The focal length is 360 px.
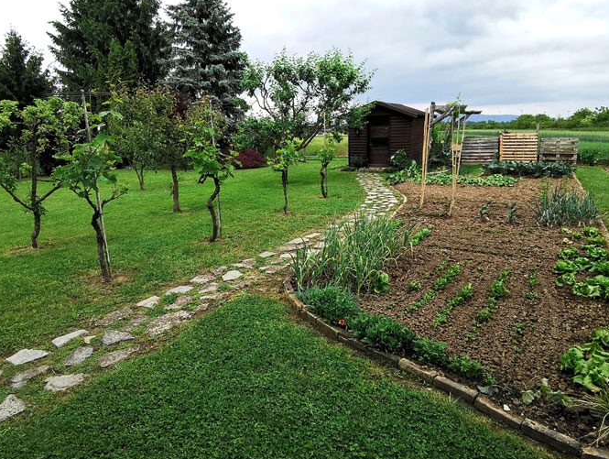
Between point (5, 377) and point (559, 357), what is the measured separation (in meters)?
4.25

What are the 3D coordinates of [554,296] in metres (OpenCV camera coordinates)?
(2.53, 0.68, 3.56)

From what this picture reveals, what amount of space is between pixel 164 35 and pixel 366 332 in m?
23.2

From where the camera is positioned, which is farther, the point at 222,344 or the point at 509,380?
the point at 222,344

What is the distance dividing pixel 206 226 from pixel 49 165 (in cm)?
1606

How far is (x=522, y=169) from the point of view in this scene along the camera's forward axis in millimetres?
12287

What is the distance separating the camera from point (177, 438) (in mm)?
2126

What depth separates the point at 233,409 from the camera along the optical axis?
2.32m

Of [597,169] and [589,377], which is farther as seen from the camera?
[597,169]

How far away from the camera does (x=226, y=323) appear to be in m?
3.40

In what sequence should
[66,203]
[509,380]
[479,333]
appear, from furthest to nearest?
[66,203] → [479,333] → [509,380]

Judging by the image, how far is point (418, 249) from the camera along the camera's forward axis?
16.5 feet

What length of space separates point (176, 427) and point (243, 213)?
6262 millimetres

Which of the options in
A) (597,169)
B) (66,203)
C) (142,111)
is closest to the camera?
(142,111)

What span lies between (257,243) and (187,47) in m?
17.8

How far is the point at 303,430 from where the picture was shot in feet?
7.07

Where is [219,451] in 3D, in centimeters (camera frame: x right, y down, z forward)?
(-48, 125, 203)

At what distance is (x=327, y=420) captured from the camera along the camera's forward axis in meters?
2.22

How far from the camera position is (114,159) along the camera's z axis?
16.9 ft

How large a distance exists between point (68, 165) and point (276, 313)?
3.10 meters

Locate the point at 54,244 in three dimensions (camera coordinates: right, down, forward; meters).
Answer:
(-4.39, 0.26, 6.38)

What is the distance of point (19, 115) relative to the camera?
5294mm
